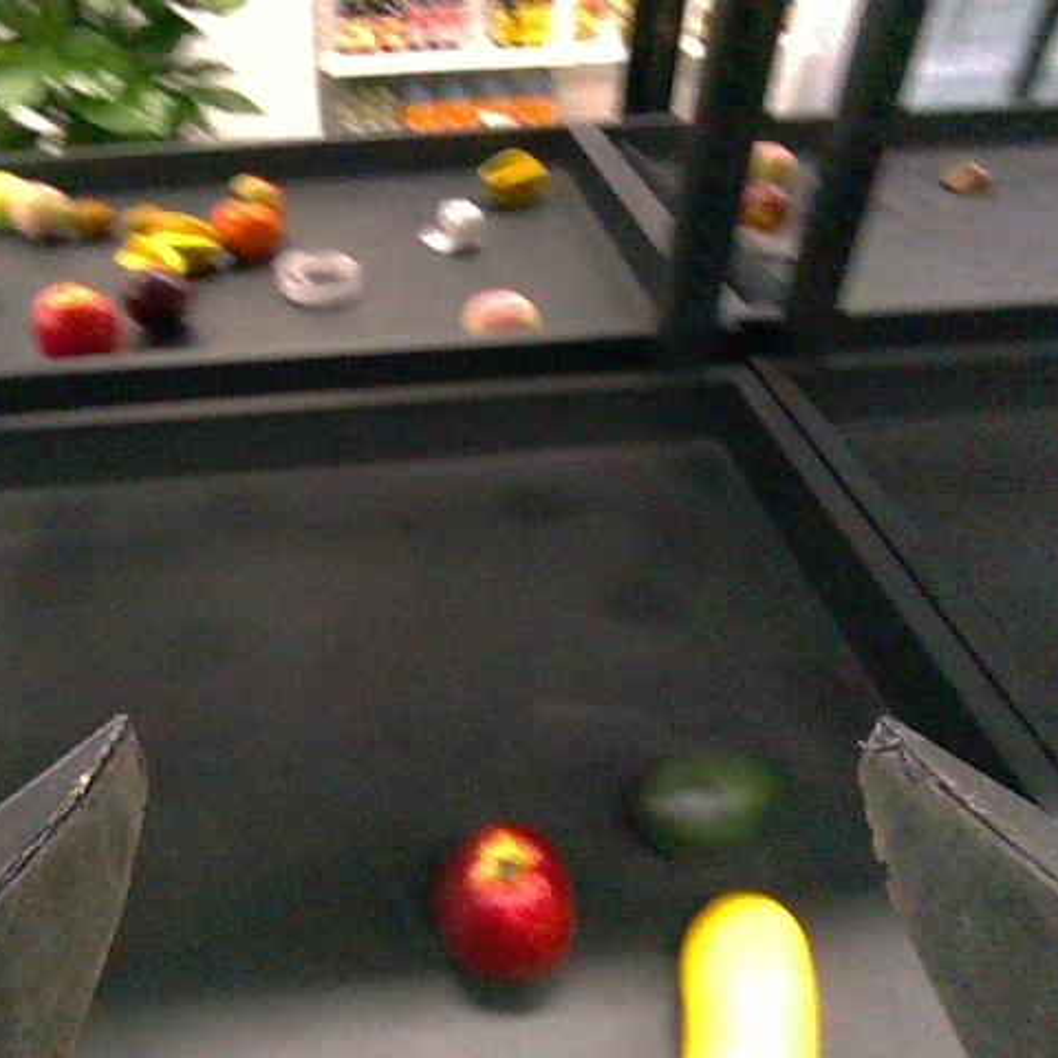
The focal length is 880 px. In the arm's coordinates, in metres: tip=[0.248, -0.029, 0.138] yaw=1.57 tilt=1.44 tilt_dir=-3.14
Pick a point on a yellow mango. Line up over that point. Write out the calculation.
Yellow mango: pixel (748, 984)
Going straight down, the gripper lands: below the picture
Error right in the picture ≈ 0.142 m
Error up in the picture ≈ 0.142 m
Picture right, in the arm's axes = (cos(yaw), sin(yaw)) = (cos(1.57), sin(1.57)) = (0.001, 1.000)
Picture up, in the arm's axes = (-sin(yaw), cos(yaw)) = (-1.000, 0.001)
Move = error right × picture right + error up × picture up = 0.142 × (0.001, 1.000) + 0.142 × (-1.000, 0.001) = (-0.142, 0.142) m
Target = tip + move = (0.248, -0.029) + (-0.142, 0.142) = (0.106, 0.113) m
Length of the move = √((-0.142)² + 0.142²) = 0.201 m
Lined up already (within 0.02 m)? 0.201 ≥ 0.02, so no
